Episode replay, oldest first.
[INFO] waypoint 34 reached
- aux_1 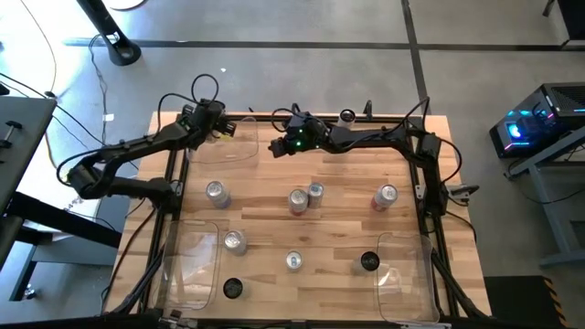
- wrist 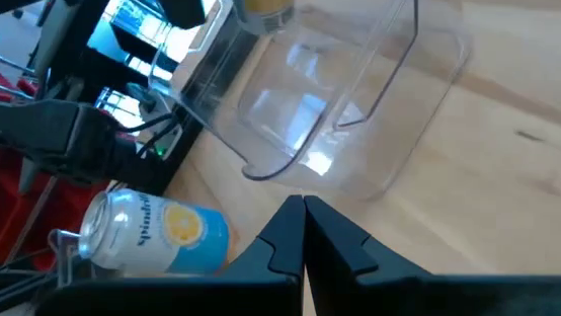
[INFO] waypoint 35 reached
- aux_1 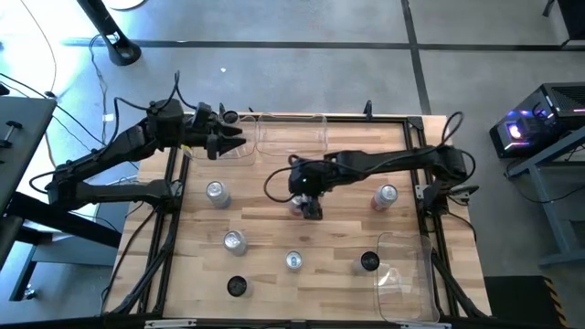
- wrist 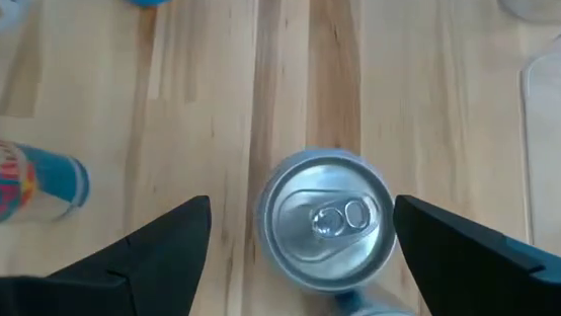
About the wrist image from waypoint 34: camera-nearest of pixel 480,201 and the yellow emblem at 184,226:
pixel 480,201
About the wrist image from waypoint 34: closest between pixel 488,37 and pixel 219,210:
pixel 488,37
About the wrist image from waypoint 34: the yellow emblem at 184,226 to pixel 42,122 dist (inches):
8.3
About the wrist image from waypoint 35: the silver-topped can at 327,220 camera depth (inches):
5.4
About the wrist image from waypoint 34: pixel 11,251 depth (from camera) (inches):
80.8
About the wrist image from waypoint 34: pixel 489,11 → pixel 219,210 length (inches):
11.7
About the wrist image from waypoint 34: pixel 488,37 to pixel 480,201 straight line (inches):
4.4
